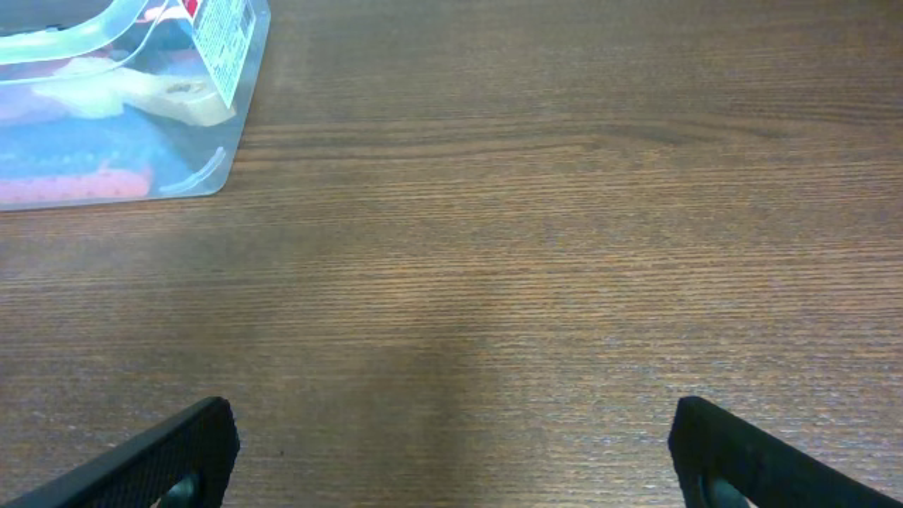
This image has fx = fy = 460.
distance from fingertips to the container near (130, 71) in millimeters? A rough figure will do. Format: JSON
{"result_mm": 182}

